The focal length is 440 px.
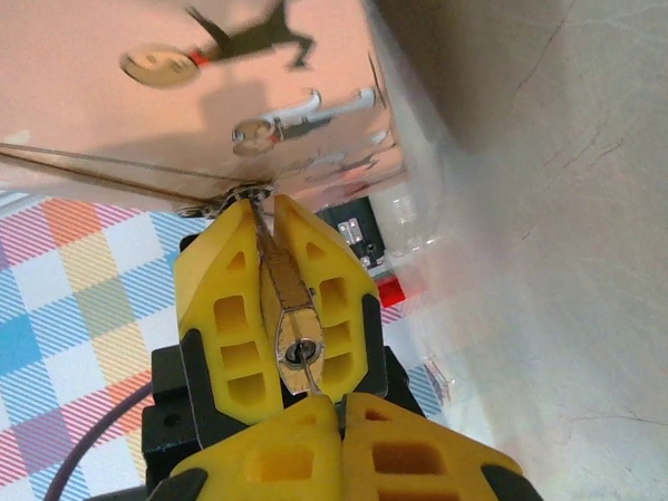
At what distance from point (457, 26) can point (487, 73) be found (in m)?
0.025

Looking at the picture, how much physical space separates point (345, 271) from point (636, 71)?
0.088m

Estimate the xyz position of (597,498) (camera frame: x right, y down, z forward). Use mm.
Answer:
(139, 131, 228)

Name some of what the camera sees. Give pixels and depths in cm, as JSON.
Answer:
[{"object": "padlock", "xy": [293, 319], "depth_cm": 10.5}, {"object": "keyhole", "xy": [303, 349], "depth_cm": 11.2}]

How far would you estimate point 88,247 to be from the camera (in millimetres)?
774

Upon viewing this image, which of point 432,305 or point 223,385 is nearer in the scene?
point 223,385

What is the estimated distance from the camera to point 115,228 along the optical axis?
77.7 cm

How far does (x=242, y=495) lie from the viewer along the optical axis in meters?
0.058

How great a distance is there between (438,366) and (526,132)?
0.434 meters

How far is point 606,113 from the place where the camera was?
0.118 metres

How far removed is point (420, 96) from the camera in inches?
9.54

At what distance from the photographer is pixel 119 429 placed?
0.748 m

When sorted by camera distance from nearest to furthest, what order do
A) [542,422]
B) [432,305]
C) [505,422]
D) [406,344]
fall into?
1. [542,422]
2. [505,422]
3. [432,305]
4. [406,344]

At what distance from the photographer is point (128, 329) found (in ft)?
2.502

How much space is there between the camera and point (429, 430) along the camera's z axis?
7.3 cm

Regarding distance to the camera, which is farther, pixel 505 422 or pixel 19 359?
pixel 19 359

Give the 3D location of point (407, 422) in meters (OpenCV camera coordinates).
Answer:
(0.013, 0.030, 0.075)

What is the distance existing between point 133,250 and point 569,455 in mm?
731
